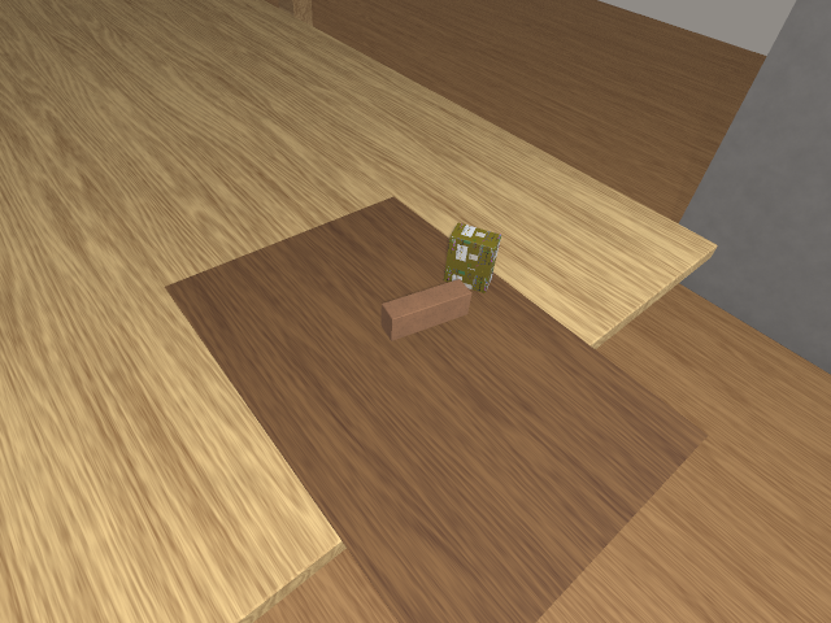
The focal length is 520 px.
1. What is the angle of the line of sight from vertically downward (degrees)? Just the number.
45
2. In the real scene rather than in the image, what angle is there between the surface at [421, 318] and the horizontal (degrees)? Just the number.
90
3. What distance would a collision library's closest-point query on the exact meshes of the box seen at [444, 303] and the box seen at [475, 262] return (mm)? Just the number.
29
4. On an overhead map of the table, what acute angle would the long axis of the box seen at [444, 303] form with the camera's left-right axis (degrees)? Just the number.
28
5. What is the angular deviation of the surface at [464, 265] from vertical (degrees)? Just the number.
0
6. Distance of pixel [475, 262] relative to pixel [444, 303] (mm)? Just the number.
81
